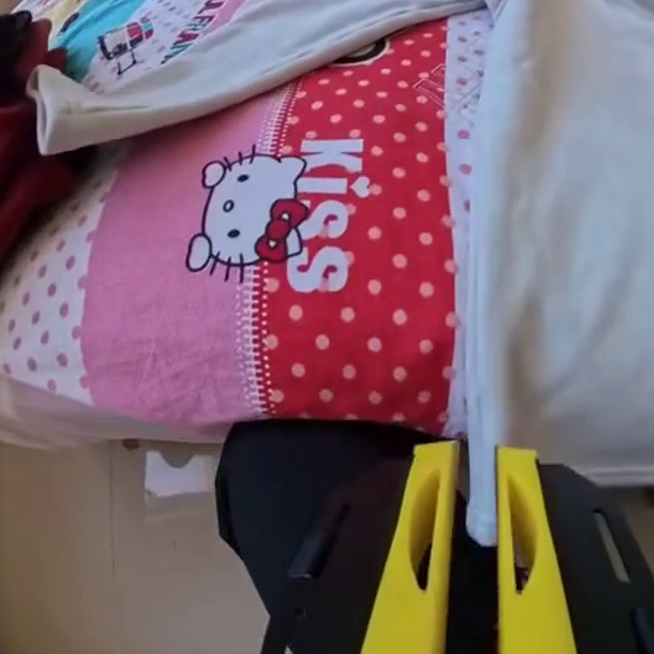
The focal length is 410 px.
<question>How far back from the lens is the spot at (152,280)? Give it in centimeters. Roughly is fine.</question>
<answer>About 25 centimeters from the camera.</answer>
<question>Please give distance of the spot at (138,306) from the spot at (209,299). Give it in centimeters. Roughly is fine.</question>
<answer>Straight line: 5 centimeters.</answer>
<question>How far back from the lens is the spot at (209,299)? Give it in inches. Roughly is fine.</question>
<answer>Around 9 inches.</answer>
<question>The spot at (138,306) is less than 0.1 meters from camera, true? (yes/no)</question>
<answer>no</answer>
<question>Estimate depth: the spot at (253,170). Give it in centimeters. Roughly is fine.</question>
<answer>Approximately 26 centimeters.</answer>
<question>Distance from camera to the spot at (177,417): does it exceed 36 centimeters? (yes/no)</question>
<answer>no</answer>
